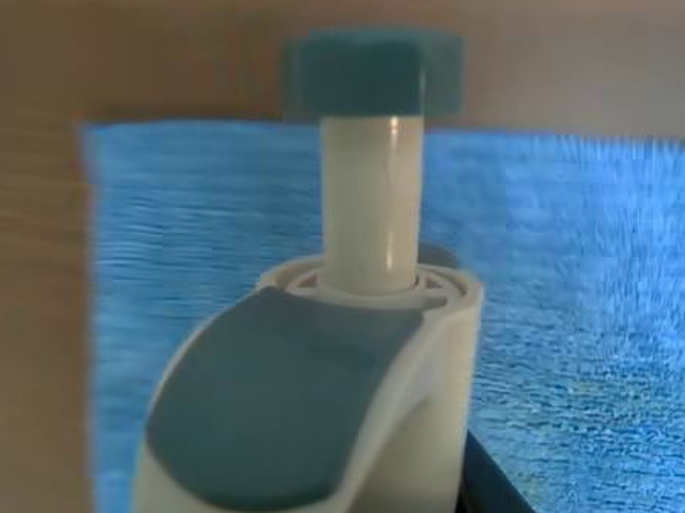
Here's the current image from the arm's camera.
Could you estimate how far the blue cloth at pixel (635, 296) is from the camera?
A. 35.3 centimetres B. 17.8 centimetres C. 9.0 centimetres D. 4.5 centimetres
B.
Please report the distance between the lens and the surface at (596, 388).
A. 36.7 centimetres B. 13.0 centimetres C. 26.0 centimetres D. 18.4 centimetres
D.
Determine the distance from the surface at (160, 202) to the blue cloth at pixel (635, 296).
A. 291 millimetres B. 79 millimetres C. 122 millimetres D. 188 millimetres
D.
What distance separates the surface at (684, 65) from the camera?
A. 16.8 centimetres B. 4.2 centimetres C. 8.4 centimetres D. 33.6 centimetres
A.
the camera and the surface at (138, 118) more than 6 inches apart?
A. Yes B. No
A.
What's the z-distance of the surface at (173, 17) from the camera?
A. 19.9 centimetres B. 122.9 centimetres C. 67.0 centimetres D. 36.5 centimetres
A.
